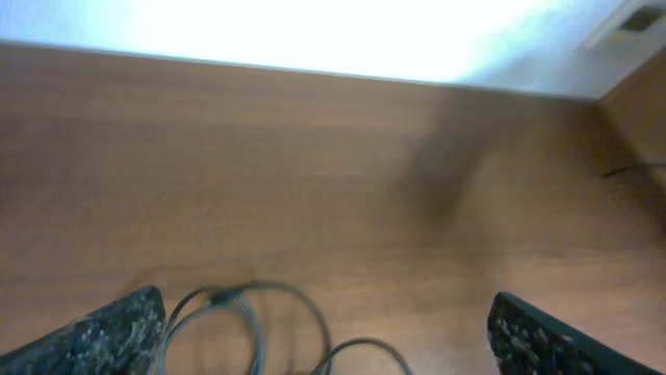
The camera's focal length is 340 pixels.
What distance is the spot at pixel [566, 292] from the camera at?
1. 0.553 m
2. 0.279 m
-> 1.
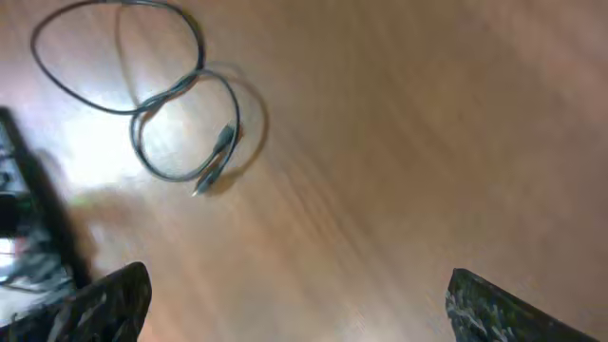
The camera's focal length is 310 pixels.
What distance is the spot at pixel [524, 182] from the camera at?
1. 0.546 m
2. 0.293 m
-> 2.
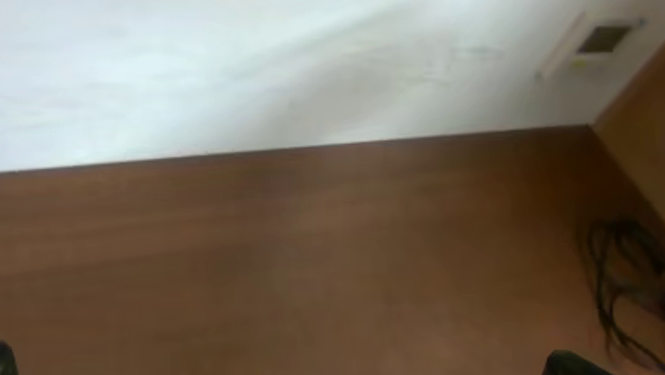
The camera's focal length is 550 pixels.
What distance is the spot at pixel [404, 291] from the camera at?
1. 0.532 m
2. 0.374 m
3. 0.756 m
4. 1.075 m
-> 3.
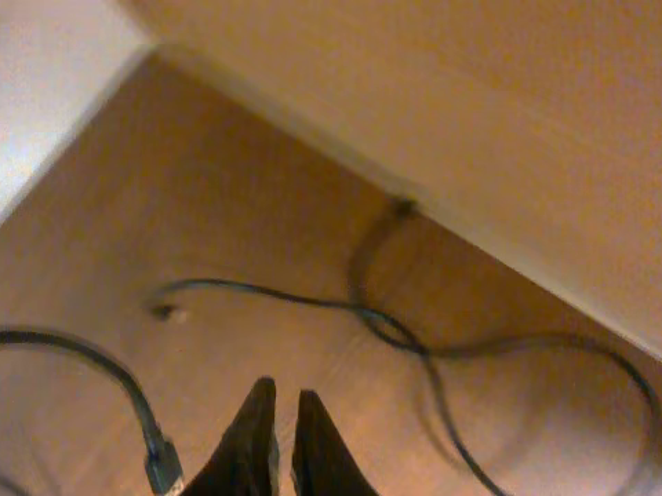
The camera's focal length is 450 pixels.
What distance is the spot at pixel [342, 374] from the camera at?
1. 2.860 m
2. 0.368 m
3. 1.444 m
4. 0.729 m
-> 2.
